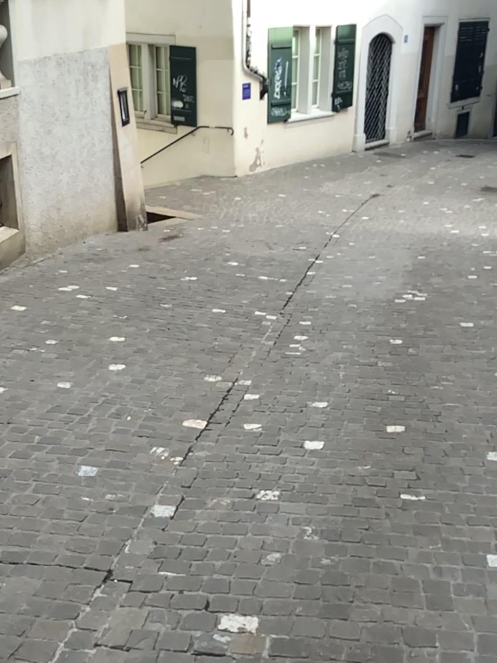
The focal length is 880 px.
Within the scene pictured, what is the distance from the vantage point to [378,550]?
3.20 meters

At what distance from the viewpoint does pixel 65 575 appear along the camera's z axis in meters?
3.00

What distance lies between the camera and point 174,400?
15.6 feet

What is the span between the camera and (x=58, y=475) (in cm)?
378

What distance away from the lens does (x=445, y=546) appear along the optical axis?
324 centimetres

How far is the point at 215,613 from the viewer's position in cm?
278

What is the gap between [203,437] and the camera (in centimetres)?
427

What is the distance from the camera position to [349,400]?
4.85 m

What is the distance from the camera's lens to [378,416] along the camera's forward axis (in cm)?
462
